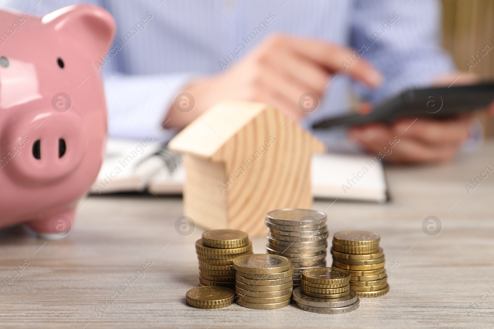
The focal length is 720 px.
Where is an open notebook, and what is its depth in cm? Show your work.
Pixel: (171, 173)
Edge pixels: (102, 168), (384, 178)
Span in the image = sqrt((384 - 102)^2 + (178 - 168)^2) = 282 px
Physical span ≈ 19.2 cm
Distance = focal length * physical span / span in the image = 720 * 19.2 / 282 = 49.0 cm
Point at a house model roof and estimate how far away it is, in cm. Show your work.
Pixel: (226, 129)
Edge pixels: (170, 142), (287, 117)
Span in the image = sqrt((287 - 170)^2 + (142 - 117)^2) = 120 px
Physical span ≈ 6.6 cm
Distance = focal length * physical span / span in the image = 720 * 6.6 / 120 = 39.6 cm
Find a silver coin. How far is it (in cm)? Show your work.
Pixel: (324, 301)
Edge pixels: (293, 299), (357, 300)
Span in the image = sqrt((357 - 293)^2 + (300 - 299)^2) = 64 px
Physical span ≈ 2.7 cm
Distance = focal length * physical span / span in the image = 720 * 2.7 / 64 = 30.4 cm
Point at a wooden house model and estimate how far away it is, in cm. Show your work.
Pixel: (244, 166)
Edge pixels: (186, 181), (324, 147)
Span in the image = sqrt((324 - 186)^2 + (181 - 147)^2) = 142 px
Physical span ≈ 7.7 cm
Distance = focal length * physical span / span in the image = 720 * 7.7 / 142 = 39.0 cm
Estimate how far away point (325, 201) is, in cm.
47.3
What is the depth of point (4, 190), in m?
0.337
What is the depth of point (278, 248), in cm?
32.8
